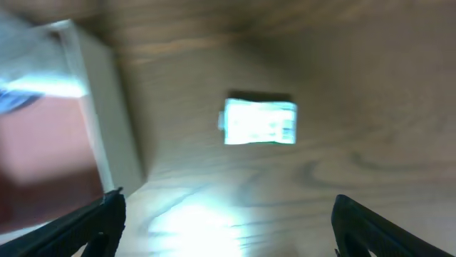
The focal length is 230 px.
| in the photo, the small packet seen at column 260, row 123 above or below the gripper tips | above |
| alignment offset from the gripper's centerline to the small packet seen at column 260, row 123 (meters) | right: 0.042; down: 0.045 |
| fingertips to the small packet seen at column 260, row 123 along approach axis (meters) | 0.196 |
